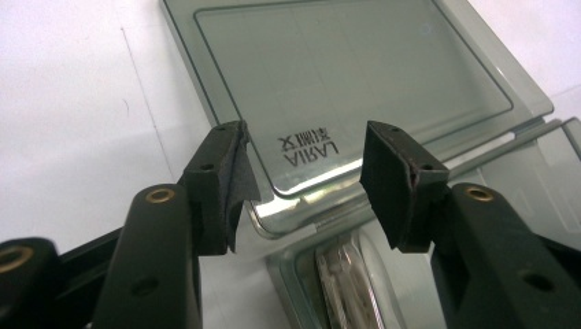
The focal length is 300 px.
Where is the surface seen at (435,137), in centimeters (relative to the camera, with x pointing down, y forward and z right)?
(-1.7, 18.4, 9.0)

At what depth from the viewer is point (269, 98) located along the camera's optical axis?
0.154 meters

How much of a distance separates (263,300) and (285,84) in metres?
0.107

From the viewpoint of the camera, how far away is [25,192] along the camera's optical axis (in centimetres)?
11.0

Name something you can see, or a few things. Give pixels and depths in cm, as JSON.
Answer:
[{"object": "shiny roll", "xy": [343, 281], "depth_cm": 9.8}, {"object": "lid", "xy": [343, 62], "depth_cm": 17.8}]

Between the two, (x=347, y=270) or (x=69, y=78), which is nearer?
(x=347, y=270)

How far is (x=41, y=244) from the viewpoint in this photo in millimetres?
60

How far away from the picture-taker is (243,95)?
14.9cm

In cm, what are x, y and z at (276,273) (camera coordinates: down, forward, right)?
(4.7, 12.8, -0.6)

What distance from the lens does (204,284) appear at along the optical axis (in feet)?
0.400

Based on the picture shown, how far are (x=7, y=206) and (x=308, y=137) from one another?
0.125 metres

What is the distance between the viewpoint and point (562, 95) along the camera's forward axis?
255 mm

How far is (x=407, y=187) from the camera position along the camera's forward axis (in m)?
0.081

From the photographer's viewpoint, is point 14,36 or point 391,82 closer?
point 14,36

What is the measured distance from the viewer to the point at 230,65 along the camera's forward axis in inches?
5.98

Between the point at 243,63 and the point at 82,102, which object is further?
the point at 243,63

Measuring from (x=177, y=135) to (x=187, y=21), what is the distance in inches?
2.45

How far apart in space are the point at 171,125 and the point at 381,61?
134 mm
